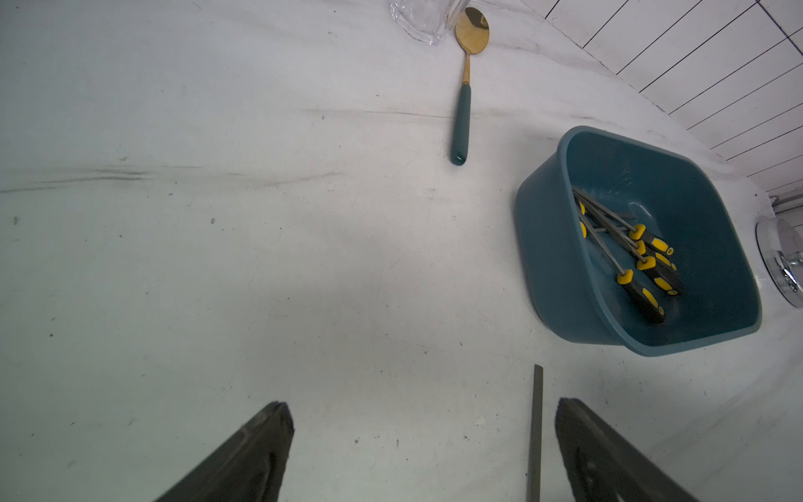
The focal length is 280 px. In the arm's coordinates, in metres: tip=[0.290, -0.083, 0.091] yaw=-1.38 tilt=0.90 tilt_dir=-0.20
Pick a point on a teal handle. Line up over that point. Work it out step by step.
Teal handle: at (458, 155)
Going straight down, the gripper lands at: (355, 390)
Gap right in the image: about 0.071 m
Gap up in the image: about 0.166 m
Image right, in the arm's axes = (cos(yaw), sin(yaw)) = (cos(-1.38), sin(-1.38)) = (0.190, -0.982)
Image up, in the arm's axes = (-sin(yaw), cos(yaw)) = (0.982, 0.190)
Move = gap right * image right + gap up * image up = 0.071 * (0.190, -0.982) + 0.166 * (0.982, 0.190) = (0.177, -0.038) m
New position = tip + move = (0.290, -0.083) + (0.177, -0.038) = (0.467, -0.121) m
Distance to move = sqrt(0.177^2 + (-0.038)^2) = 0.181 m
Lined up before the move (within 0.02 m)? 0.181 >= 0.02, so no
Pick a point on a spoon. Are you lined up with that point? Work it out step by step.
Spoon: at (472, 32)
Going straight down, the gripper lands at: (355, 390)
Gap right in the image: about 0.091 m
Gap up in the image: about 0.307 m
Image right, in the arm's axes = (cos(yaw), sin(yaw)) = (cos(-1.38), sin(-1.38)) = (0.190, -0.982)
Image up, in the arm's axes = (-sin(yaw), cos(yaw)) = (0.982, 0.190)
Move = gap right * image right + gap up * image up = 0.091 * (0.190, -0.982) + 0.307 * (0.982, 0.190) = (0.319, -0.031) m
New position = tip + move = (0.290, -0.083) + (0.319, -0.031) = (0.609, -0.114) m
Distance to move = sqrt(0.319^2 + (-0.031)^2) = 0.321 m
Lined up (within 0.02 m)? 0.321 >= 0.02, so no
